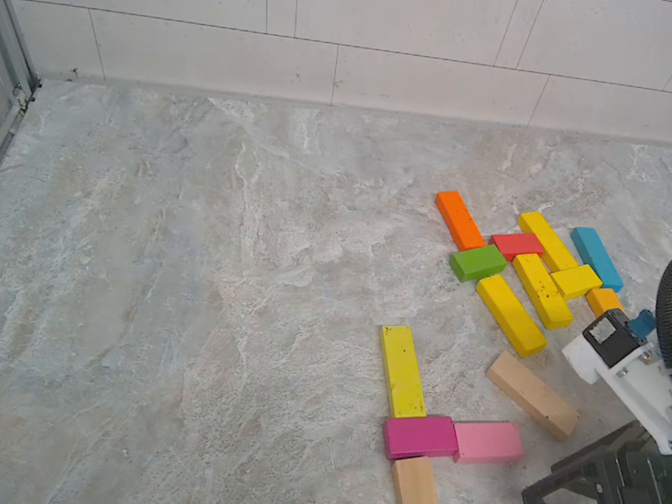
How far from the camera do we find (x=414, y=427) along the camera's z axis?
38.2 cm

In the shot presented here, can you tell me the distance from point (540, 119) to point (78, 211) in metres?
0.64

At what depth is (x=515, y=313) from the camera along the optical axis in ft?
1.54

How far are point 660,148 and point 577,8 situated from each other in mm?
272

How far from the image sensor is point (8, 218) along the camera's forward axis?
48.4 centimetres

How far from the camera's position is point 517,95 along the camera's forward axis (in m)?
0.71

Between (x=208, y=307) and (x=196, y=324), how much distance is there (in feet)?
0.06

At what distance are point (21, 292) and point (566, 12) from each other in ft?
2.26

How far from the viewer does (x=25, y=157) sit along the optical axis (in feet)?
1.76

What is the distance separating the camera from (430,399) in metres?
0.41

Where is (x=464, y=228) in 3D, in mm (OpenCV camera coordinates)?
(149, -24, 536)

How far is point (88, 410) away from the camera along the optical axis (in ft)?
1.25

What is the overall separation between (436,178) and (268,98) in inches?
9.64

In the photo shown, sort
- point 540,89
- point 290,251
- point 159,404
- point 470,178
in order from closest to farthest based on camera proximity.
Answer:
point 159,404, point 290,251, point 470,178, point 540,89

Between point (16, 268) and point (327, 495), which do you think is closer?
point (327, 495)

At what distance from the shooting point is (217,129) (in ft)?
1.97

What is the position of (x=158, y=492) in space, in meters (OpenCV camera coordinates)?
(-0.124, 0.160, 0.349)

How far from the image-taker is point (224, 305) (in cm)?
45.0

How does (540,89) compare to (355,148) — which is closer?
(355,148)

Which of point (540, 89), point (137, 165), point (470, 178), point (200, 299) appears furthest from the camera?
point (540, 89)

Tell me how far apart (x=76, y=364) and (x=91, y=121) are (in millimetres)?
291

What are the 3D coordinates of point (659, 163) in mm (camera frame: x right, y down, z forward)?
(509, -130, 701)

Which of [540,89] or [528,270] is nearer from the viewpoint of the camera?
[528,270]
